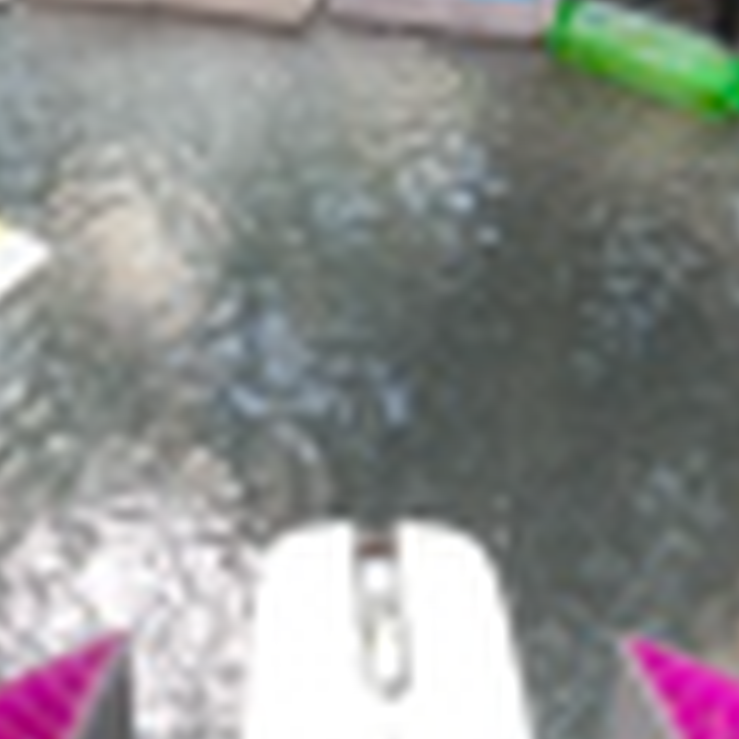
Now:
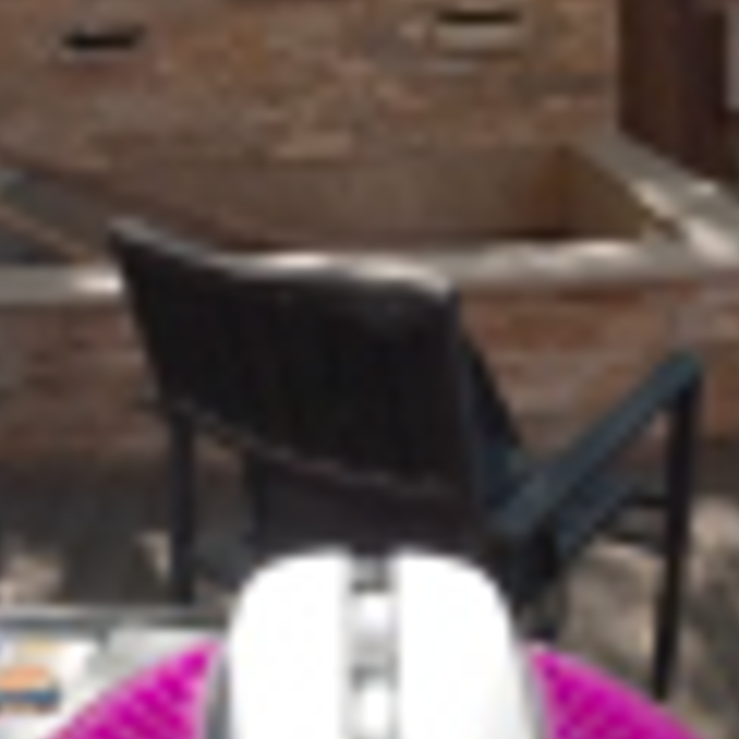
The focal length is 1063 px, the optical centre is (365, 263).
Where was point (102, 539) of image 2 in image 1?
hidden
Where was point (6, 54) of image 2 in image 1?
out of view
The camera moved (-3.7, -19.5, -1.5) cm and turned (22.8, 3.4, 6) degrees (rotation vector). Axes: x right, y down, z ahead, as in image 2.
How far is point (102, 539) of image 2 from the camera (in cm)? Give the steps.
In image 1: hidden, so can't triangulate
Estimated depth ≈ 212.1 cm
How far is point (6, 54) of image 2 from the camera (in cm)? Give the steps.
In image 1: out of view, so can't triangulate
Estimated depth ≈ 402.8 cm
